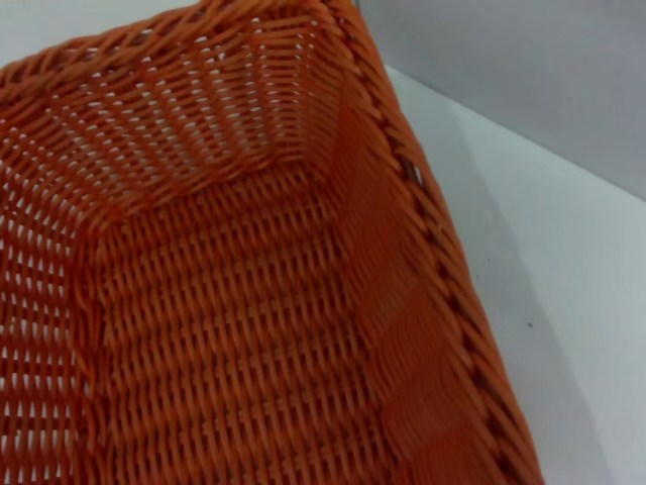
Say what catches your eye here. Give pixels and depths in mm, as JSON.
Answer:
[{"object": "orange basket", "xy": [223, 304], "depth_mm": 303}]

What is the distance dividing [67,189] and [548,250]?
0.237m

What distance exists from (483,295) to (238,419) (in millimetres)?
129

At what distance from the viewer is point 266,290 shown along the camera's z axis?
30.3cm

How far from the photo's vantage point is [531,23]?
0.245m

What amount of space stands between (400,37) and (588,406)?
0.647 ft

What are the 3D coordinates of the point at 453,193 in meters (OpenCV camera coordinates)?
(0.064, -0.026, 0.317)

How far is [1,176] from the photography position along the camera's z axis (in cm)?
27.4

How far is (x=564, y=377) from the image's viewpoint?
27.3 cm

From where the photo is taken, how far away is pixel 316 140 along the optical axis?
30.7cm

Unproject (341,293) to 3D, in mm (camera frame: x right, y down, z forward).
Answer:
(6, 24, 296)

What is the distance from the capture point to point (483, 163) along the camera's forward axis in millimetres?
320

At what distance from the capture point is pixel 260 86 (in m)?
0.285

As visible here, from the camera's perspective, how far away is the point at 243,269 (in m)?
0.310

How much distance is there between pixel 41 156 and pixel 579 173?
0.256 metres
